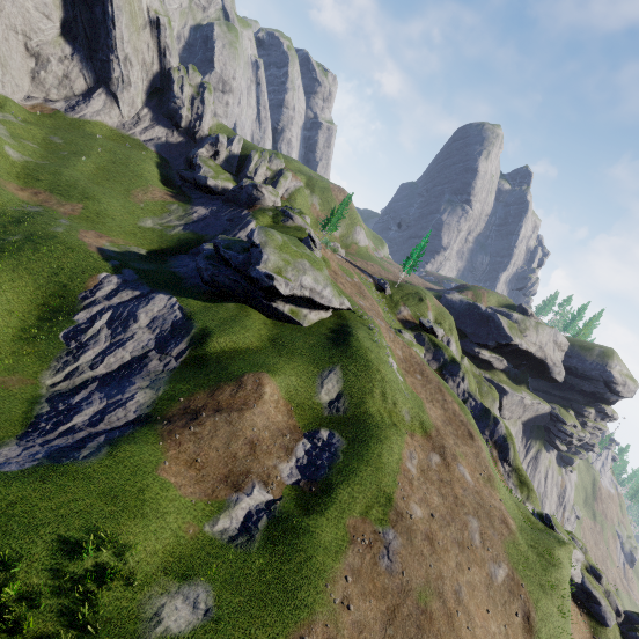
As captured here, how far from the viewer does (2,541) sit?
13604 millimetres

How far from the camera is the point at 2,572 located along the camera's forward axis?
12.9 meters

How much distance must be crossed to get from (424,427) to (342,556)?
16.0m

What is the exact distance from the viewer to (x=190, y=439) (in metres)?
22.1

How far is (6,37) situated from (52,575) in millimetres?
73181

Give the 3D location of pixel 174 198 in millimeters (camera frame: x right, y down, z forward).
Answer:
(-22380, -18613, 56650)

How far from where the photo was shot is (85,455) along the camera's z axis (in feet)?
60.6

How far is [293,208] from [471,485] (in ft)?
144

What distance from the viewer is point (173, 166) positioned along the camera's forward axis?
64.2 m

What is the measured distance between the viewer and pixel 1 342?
89.4 ft

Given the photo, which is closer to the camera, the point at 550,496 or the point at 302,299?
the point at 302,299

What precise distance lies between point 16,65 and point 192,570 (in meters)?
74.9

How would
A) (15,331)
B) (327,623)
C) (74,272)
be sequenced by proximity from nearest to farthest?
(327,623), (15,331), (74,272)

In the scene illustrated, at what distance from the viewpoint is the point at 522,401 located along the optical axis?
68.4 metres

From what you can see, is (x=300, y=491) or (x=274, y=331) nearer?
(x=300, y=491)

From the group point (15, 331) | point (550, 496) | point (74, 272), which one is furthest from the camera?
point (550, 496)

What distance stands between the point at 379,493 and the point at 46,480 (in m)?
17.5

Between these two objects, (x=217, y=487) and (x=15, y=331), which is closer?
(x=217, y=487)

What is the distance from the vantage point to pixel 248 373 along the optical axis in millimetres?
28014

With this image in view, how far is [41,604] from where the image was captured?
41.9 ft

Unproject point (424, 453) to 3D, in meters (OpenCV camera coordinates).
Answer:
(8.24, 10.53, 29.29)

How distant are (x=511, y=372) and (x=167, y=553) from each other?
2854 inches

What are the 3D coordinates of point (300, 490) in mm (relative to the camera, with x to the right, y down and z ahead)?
(-1134, 10128, 21898)
